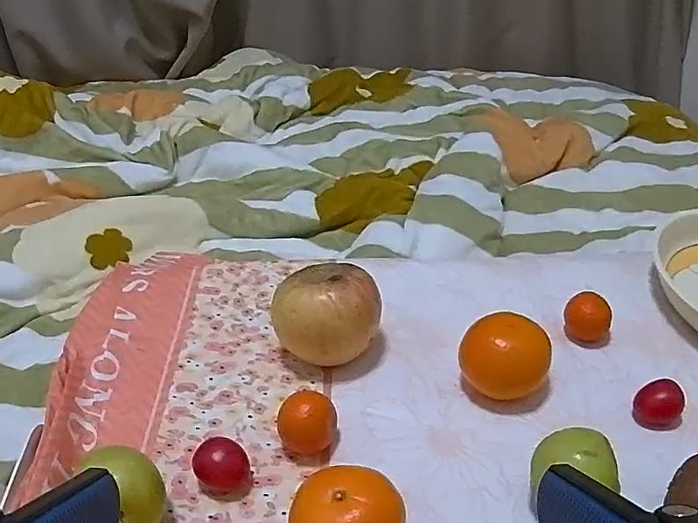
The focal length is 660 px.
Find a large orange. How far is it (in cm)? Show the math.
Pixel: (347, 511)
Edges: (288, 519), (404, 519)
Span in the image = 404 - 288 = 116 px
True span: about 5.8 cm
Distance from the camera = focal length * true span / span in the image = 660 * 5.8 / 116 = 33.0 cm
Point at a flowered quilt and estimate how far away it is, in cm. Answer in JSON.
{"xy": [7, 195], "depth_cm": 96.8}
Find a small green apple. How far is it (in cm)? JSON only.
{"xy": [134, 471], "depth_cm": 33.1}
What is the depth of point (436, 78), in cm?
132.1
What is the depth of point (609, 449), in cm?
32.6
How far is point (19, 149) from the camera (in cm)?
105.3
